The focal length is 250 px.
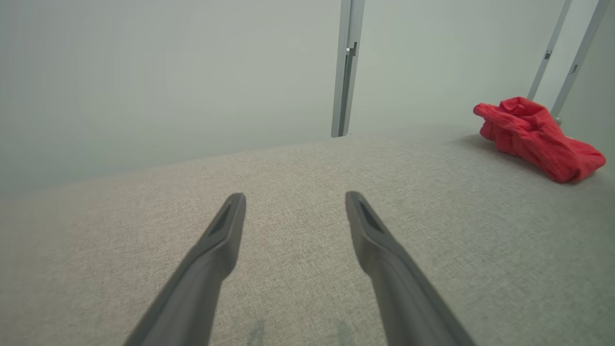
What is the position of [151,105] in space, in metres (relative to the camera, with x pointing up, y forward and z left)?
(0.146, 0.537, 0.339)

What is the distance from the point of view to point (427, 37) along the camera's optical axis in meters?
0.770

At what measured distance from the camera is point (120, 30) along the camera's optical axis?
458 millimetres

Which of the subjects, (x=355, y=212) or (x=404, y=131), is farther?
(x=404, y=131)

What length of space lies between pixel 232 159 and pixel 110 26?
37.8 cm

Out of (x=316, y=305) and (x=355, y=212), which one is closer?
(x=355, y=212)

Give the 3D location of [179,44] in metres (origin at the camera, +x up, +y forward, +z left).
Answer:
(0.265, 0.512, 0.264)

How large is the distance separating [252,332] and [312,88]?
2.101ft

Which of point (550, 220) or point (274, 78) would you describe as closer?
point (550, 220)

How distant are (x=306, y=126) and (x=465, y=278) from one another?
0.605 meters

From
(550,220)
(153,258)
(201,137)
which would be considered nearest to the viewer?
(153,258)

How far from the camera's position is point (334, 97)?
0.735 metres

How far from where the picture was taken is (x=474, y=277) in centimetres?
17.6

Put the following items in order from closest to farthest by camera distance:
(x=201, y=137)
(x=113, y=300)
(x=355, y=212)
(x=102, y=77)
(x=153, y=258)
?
(x=355, y=212) < (x=113, y=300) < (x=153, y=258) < (x=102, y=77) < (x=201, y=137)

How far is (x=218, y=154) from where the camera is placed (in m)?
0.647

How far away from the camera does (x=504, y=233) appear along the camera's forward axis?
0.215m

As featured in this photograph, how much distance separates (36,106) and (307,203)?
57.8 cm

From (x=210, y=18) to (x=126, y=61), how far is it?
0.621 feet

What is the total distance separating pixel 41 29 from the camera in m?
0.405

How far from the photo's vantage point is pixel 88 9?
42.4 cm

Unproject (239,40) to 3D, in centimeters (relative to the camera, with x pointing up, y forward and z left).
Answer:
(29.4, 55.8, 15.1)

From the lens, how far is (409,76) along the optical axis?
812 mm

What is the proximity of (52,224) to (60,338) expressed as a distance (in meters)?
0.131
